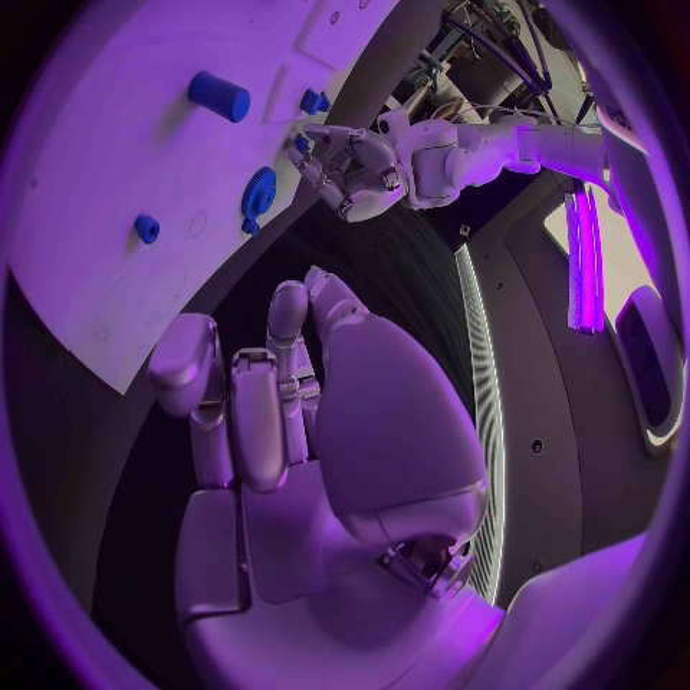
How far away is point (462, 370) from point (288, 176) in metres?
1.765

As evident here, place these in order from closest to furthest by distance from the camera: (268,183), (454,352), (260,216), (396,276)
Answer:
(268,183)
(260,216)
(396,276)
(454,352)

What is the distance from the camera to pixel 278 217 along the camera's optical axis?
1.214 ft

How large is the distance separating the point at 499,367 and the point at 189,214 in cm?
220.9

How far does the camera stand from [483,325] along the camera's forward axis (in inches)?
72.58

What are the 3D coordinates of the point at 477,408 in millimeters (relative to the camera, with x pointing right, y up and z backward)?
(1266, -473, -1478)

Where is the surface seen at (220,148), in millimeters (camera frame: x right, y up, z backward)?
(-103, 136, -115)

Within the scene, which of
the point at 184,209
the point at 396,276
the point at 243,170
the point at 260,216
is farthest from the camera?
the point at 396,276

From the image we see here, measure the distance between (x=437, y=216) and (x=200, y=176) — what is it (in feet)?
9.678

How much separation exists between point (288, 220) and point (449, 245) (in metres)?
2.949

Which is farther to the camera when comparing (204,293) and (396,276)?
(396,276)

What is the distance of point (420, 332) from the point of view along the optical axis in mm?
1201

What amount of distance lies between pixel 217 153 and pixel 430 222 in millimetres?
2948

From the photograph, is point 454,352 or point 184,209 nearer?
point 184,209

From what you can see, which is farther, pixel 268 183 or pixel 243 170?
pixel 268 183

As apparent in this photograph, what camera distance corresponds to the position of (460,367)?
152.7cm

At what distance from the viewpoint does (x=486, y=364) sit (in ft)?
5.399

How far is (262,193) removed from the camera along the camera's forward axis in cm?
20.9

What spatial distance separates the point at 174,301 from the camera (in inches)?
6.73

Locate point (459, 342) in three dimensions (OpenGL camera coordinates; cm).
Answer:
(115.0, 1.5, -166.4)

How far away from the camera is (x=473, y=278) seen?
2.161 metres

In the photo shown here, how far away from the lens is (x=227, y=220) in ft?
0.642

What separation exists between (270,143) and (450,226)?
9.804ft
